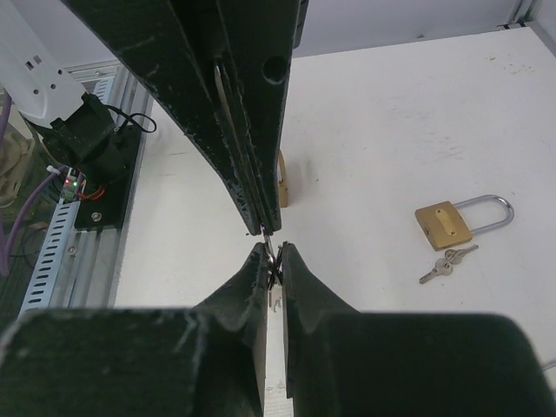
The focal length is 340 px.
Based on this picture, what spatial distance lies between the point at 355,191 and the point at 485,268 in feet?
0.595

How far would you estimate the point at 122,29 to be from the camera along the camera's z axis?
0.254 ft

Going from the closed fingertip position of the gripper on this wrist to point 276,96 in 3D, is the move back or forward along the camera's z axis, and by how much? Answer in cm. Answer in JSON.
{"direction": "back", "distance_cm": 4.6}

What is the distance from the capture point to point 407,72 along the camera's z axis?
58.4 cm

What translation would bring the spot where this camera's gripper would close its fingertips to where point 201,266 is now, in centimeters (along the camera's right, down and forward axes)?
(-9.9, 5.3, 28.3)

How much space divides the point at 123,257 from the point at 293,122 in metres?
0.324

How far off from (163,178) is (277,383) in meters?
0.332

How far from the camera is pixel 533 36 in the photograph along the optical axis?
1.970ft

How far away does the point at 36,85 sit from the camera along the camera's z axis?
36.4 cm

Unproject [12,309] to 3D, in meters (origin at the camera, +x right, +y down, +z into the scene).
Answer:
(-0.355, 0.132, 0.446)

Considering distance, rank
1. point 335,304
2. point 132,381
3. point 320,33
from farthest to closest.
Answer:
point 320,33 > point 335,304 > point 132,381

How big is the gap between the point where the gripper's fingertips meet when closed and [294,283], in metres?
0.053

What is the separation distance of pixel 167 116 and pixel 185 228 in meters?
0.235

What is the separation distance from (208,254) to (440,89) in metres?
0.455

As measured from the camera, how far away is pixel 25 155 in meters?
0.847

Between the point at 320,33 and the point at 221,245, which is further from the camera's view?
the point at 320,33

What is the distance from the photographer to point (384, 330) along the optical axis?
0.109 feet

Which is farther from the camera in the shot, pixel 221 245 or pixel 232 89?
pixel 221 245

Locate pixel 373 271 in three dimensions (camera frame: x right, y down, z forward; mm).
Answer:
(113, 73, 405)

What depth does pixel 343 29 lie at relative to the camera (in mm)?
681

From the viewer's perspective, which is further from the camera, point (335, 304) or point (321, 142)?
point (321, 142)

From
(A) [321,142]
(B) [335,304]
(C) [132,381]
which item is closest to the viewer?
(C) [132,381]

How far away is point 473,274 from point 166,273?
0.372m

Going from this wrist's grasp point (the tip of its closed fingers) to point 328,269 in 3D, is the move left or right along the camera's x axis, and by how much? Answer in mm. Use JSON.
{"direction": "right", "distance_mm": 62}

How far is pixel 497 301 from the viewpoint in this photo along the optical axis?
0.372 m

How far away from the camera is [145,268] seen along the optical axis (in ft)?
1.444

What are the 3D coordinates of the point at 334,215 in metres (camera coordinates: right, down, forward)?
(0.073, 0.007, 0.451)
